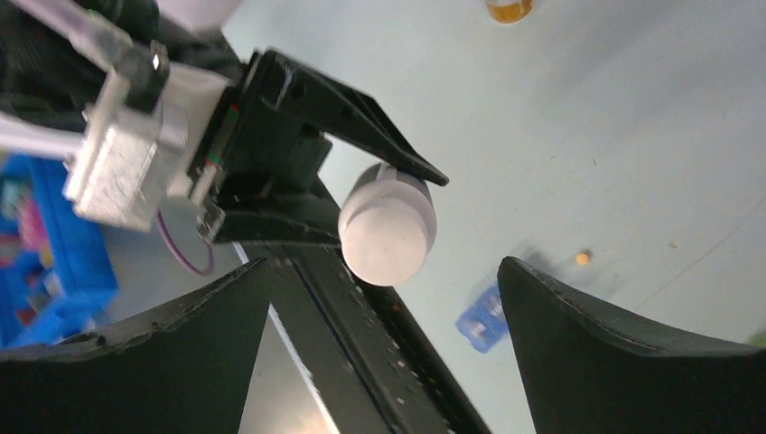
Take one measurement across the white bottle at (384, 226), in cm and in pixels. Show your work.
Actual span ≈ 4.8 cm
Endpoints: (343, 205), (430, 249)
Apparent span = √((430 − 343)² + (249 − 205)²) = 97 px
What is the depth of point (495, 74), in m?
0.426
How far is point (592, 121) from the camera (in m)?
0.377
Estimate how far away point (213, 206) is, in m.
0.184
